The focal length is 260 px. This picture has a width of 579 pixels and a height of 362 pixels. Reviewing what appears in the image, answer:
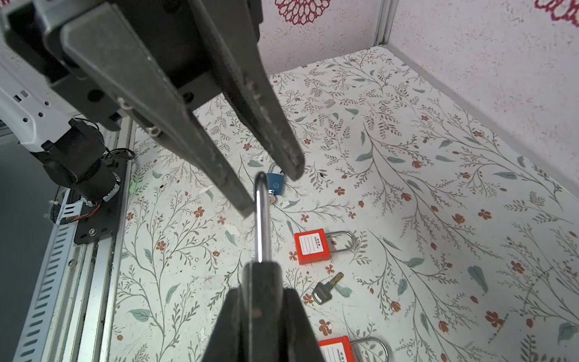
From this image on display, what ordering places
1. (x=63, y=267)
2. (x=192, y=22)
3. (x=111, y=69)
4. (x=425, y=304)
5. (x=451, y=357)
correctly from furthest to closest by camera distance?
(x=63, y=267) > (x=425, y=304) > (x=451, y=357) > (x=192, y=22) > (x=111, y=69)

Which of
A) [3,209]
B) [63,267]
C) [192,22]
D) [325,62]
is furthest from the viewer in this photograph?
[325,62]

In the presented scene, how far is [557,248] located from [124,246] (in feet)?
2.095

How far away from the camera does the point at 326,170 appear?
0.487 m

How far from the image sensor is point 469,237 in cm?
40.7

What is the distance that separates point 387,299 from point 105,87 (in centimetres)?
38.0

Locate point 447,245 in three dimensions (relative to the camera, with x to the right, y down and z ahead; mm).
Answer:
(223, 84, 401)

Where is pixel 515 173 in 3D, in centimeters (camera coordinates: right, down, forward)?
(37.3, -1.4, 46.8)

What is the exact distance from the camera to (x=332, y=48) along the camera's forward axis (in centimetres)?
76.9

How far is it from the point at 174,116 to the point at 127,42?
2.8 centimetres

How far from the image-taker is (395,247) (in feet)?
1.313

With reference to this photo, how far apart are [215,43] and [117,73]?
1.50 inches

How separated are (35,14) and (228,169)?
3.36 inches

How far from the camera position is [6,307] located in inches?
14.12

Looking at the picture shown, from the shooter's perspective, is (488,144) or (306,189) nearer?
(306,189)

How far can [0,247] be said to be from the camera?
413 mm

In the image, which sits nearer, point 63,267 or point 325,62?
point 63,267

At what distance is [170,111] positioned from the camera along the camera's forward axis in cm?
8.3

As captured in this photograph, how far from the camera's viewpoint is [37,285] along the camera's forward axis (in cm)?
37.6

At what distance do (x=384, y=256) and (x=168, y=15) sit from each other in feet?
1.270

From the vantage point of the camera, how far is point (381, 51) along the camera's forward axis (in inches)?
28.33

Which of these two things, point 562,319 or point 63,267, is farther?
point 63,267

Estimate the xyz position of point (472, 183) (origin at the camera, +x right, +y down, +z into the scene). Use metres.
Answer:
(0.301, 0.000, 0.460)
